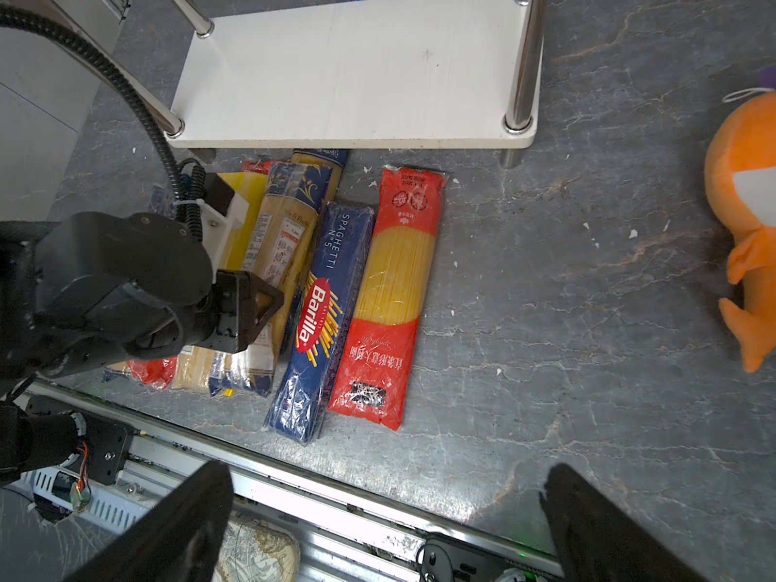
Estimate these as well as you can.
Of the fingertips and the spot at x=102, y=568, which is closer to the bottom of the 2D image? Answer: The spot at x=102, y=568 is nearer the bottom of the 2D image than the fingertips.
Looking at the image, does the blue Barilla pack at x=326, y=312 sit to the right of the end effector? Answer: No.
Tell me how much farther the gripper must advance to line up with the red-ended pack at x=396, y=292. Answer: 27 cm ahead.
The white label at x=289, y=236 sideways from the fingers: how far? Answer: Roughly 11 cm left for the white label at x=289, y=236.
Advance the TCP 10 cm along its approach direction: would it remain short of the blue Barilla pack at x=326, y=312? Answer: Yes.
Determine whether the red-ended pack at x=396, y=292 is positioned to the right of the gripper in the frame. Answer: Yes.
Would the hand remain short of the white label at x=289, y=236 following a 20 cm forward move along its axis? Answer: Yes.
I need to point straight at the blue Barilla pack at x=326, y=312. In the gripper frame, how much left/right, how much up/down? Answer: To center the blue Barilla pack at x=326, y=312 on the tool axis, the gripper moves 7 cm left and 10 cm down.
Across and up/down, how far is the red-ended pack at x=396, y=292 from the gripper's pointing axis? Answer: Aligning the claw with the red-ended pack at x=396, y=292 in the gripper's frame takes 1 cm right and 8 cm down.
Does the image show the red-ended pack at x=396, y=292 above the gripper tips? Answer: Yes.
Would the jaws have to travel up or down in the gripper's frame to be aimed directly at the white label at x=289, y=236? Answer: To aim directly at the white label at x=289, y=236, the end effector must shift, in its own frame, down.
